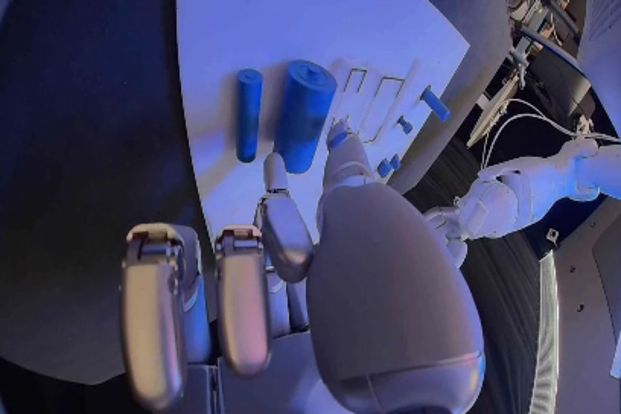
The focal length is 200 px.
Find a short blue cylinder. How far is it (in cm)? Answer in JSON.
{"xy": [311, 89], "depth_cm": 10.6}
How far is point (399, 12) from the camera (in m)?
0.135
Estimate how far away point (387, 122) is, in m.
0.247
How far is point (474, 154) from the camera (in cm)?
171.2
